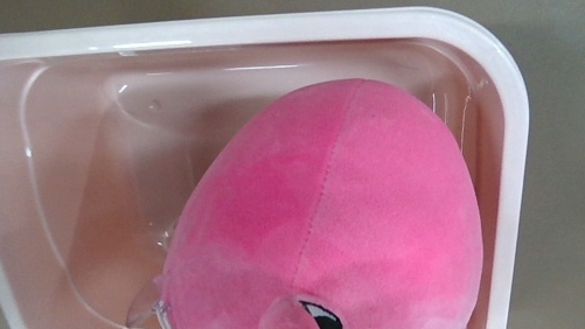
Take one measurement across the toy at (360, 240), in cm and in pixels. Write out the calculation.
Actual span ≈ 14.8 cm
Edges: (171, 245), (481, 237)
Span in the image = √((481 − 171)² + (245 − 237)²) = 310 px
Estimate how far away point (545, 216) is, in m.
0.386
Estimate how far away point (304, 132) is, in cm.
20.6
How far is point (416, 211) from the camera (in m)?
0.198
